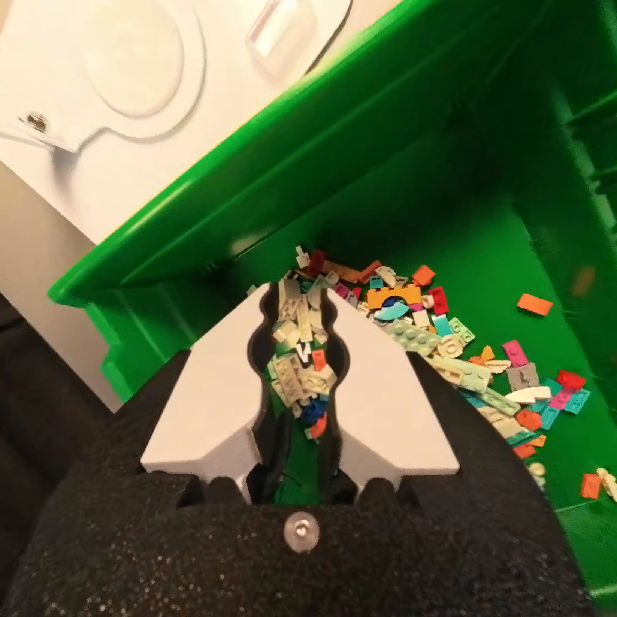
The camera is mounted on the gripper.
what is distance of the green plastic bin seen at (x=367, y=98) to the camera
1) 109 mm
2) 53 mm
Answer:
1)
Guess how far pixel (x=26, y=152) is from the lens.
1) 121 mm
2) 350 mm
3) 206 mm
4) 71 mm
Answer:
3)
What's the camera's distance to the lone orange plate seen at (x=534, y=304)?
1) 181 mm
2) 341 mm
3) 641 mm
Answer:
1)
Give me the direct distance from pixel (x=268, y=290) to the green plastic bin seen at (x=367, y=98).
1) 114 mm
2) 76 mm
Answer:
2)
